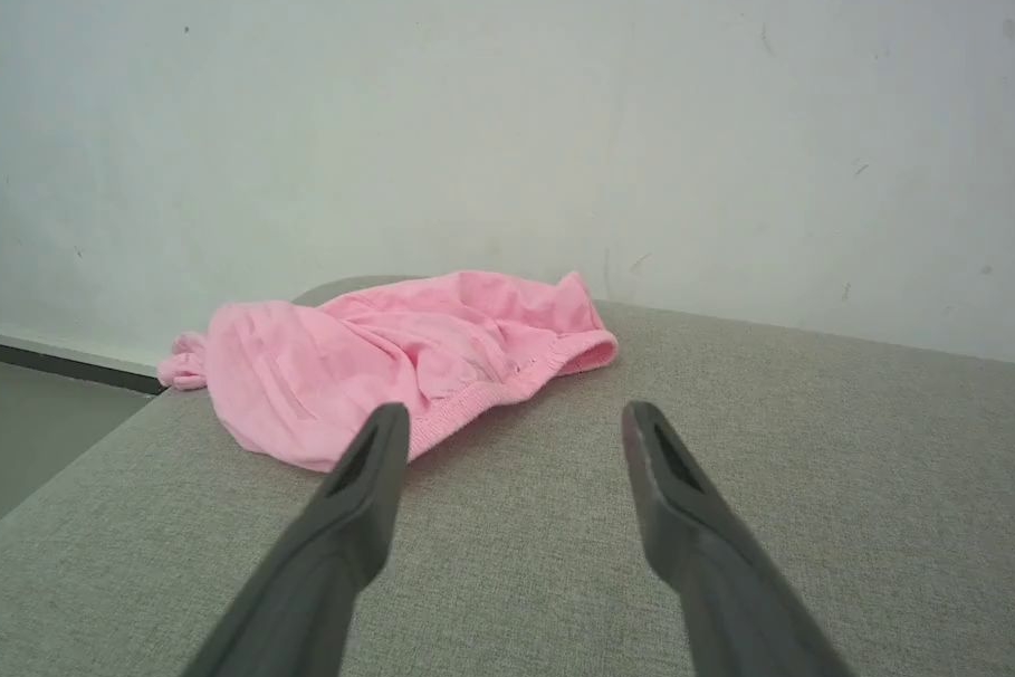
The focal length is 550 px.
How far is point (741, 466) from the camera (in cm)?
30.3
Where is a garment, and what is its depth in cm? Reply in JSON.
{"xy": [393, 360], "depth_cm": 34.9}
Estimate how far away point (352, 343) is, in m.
0.350
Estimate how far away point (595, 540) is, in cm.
26.3
